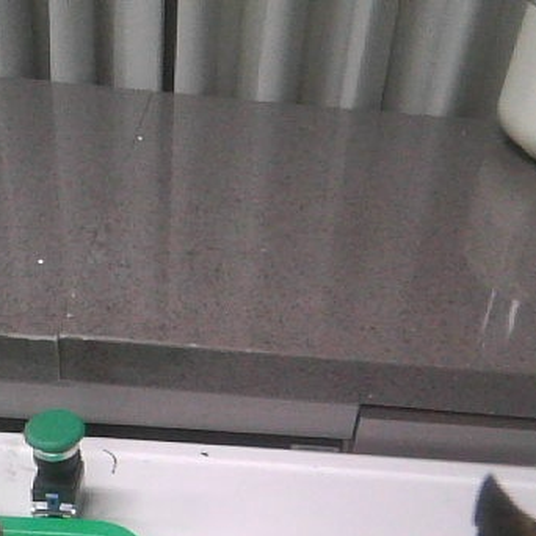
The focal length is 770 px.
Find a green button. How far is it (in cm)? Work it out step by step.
Location: (54, 431)
Edge pixels: (25, 430), (83, 430)
Apparent size = 83 − 25 = 58 px
Physical size ≈ 3.6 cm
Distance from the camera = focal length × physical size / apparent size = 770 × 3.6 / 58 = 47.8 cm
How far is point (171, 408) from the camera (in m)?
0.599
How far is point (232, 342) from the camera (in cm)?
55.7
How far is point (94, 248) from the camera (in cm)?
66.1
